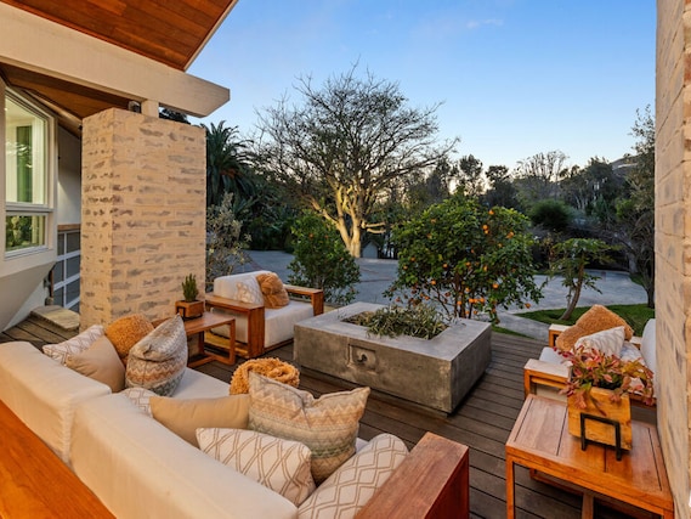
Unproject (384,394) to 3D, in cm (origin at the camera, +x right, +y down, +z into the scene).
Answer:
(32, 108, 295)

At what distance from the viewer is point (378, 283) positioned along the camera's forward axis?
827 cm

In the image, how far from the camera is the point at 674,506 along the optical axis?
116cm

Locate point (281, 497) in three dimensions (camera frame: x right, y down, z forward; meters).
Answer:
(-0.16, 0.61, 0.95)

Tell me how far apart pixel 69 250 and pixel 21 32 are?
4.31 m

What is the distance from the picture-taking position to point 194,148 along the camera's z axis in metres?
4.43

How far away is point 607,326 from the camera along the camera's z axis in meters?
2.61

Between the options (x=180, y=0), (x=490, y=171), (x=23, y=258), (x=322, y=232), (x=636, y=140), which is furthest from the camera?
(x=490, y=171)

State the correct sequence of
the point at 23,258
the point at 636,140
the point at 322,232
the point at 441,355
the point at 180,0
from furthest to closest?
the point at 636,140
the point at 322,232
the point at 23,258
the point at 180,0
the point at 441,355

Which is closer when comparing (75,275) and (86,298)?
(86,298)

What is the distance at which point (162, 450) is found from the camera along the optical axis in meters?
1.12

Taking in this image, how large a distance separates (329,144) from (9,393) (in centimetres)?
980

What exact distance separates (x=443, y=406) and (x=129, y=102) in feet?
14.2

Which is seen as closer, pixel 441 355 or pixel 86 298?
pixel 441 355

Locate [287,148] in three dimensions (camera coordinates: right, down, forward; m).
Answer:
(-1.72, -3.30, 11.07)

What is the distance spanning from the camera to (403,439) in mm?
2430

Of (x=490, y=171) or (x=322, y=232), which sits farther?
(x=490, y=171)

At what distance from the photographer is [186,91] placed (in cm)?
422

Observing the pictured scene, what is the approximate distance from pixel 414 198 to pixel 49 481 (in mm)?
10321

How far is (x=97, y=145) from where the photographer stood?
3.92 meters

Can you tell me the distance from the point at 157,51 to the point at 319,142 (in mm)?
7009

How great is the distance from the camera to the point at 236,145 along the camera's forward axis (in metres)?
11.9

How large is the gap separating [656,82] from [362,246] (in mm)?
10653
